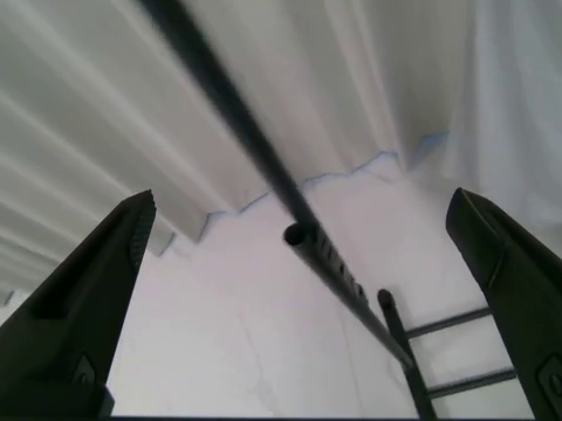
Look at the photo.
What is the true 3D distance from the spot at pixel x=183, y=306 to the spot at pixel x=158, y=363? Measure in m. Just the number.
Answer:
0.19
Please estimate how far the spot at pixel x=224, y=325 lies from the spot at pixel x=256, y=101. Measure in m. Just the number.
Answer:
0.70
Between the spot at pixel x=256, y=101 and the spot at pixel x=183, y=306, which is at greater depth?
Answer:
spot at pixel x=183, y=306
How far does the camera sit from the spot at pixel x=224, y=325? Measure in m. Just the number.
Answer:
1.21
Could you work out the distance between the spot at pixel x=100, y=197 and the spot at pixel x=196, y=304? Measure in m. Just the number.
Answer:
0.48
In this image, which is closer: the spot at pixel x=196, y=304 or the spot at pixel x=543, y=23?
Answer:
spot at pixel x=543, y=23
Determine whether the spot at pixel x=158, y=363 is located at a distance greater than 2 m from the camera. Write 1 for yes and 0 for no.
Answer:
0
